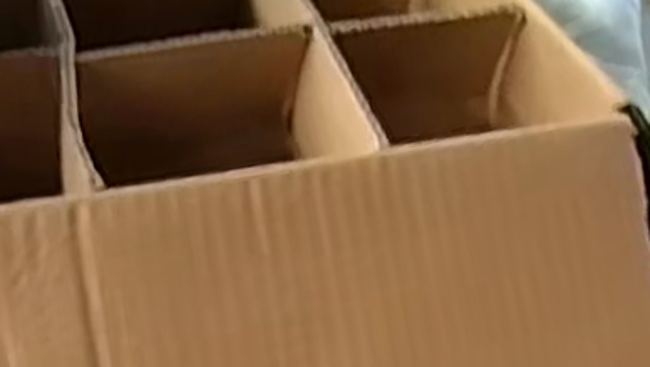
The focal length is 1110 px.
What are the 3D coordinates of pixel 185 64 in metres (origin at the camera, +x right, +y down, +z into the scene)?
(-0.063, -0.054, 0.495)

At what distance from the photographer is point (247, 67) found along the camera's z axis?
0.509 meters

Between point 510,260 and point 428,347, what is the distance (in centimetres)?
4.8

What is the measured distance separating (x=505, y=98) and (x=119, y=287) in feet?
0.885

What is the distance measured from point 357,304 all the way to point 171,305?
0.231ft

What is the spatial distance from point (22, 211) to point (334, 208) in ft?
0.373

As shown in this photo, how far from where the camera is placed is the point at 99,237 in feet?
1.273

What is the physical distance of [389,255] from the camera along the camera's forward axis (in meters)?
0.423

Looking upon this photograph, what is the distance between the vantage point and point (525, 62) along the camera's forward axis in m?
0.549

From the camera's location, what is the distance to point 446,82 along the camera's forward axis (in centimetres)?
59.9

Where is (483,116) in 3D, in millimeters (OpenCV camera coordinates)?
(85, -36, 600)

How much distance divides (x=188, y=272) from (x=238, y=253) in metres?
0.020

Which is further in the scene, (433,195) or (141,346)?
(433,195)

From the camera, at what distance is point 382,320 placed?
0.421 meters

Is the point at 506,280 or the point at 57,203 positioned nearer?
the point at 57,203

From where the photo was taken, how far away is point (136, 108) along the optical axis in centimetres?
48.9

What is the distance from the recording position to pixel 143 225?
39.3cm

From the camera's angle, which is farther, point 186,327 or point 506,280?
point 506,280

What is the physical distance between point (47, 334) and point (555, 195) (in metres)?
0.204

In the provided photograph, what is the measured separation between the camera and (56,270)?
1.256 feet

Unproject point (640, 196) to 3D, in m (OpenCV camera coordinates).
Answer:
(0.129, 0.005, 0.461)
